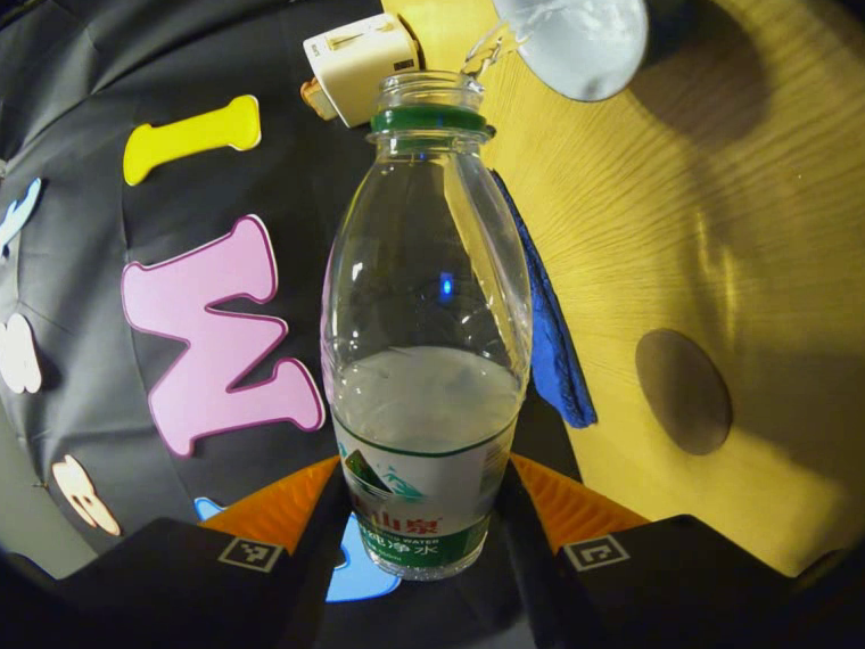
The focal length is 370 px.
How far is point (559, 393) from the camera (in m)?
0.320
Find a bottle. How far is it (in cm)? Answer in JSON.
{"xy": [427, 287], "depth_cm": 8.4}
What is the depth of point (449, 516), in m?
0.099
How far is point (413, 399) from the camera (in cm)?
8.7
